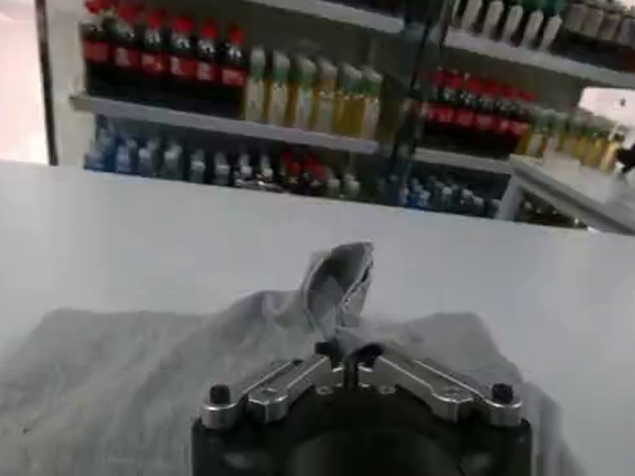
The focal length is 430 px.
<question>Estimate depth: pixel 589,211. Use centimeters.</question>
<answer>approximately 103.0 cm</answer>
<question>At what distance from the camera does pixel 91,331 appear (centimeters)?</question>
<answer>approximately 27.9 cm</answer>
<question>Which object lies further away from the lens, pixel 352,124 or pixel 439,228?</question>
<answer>pixel 352,124</answer>
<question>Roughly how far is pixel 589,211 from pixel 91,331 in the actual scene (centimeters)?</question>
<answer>approximately 111.4 cm</answer>
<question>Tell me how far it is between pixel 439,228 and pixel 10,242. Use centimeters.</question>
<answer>approximately 49.4 cm</answer>
